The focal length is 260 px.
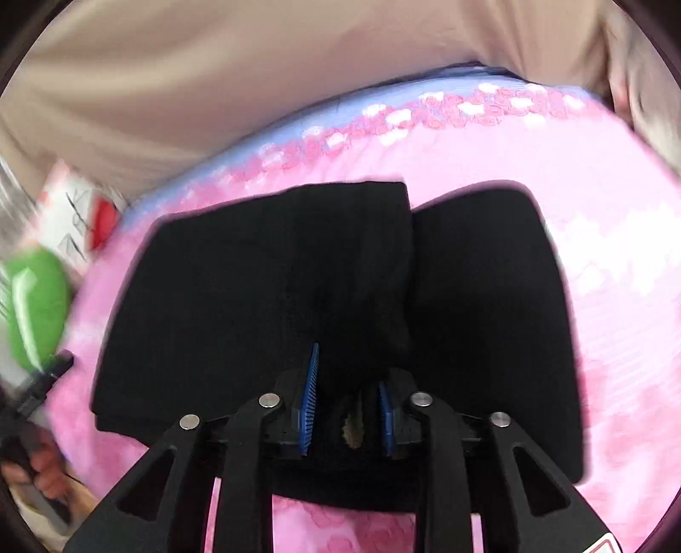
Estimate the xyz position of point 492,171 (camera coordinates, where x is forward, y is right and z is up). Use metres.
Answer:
(0.198, 0.138, 0.104)

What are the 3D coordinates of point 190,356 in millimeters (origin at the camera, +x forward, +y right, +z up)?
(180, -120, -57)

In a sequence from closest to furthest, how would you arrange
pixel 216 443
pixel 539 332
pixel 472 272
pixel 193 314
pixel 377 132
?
1. pixel 216 443
2. pixel 539 332
3. pixel 472 272
4. pixel 193 314
5. pixel 377 132

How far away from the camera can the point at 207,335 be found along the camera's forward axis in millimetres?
190

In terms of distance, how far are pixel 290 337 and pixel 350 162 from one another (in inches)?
8.65

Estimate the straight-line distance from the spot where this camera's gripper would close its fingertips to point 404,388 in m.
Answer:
0.045

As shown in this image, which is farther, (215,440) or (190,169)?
(190,169)

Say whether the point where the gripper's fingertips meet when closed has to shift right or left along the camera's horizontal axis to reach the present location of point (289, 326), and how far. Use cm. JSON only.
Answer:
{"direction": "left", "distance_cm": 3.7}

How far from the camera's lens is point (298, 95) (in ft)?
1.102

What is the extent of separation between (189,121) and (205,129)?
0.129 feet

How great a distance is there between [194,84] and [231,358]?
1.310 feet

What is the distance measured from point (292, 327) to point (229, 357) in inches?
2.14

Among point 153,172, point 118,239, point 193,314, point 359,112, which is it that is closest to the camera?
point 193,314

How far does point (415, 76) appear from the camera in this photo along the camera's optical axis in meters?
0.314

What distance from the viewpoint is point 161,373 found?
0.565ft

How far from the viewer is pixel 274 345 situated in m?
0.176

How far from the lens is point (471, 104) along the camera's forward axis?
0.270 meters

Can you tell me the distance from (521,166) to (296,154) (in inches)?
12.26

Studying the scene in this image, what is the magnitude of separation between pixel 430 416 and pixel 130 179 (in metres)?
0.776

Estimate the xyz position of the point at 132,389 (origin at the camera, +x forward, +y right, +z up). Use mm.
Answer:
(162, -183, -92)

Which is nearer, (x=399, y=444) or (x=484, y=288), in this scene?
(x=399, y=444)

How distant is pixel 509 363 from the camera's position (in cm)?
12.2

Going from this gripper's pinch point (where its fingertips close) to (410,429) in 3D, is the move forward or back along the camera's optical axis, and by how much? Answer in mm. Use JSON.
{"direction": "back", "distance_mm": 59}

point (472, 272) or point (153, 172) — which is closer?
point (472, 272)

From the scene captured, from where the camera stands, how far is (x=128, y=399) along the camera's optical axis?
0.157 m

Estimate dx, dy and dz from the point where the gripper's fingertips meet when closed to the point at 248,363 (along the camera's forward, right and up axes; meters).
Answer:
(0.042, -0.066, -0.019)

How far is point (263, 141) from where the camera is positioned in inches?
17.09
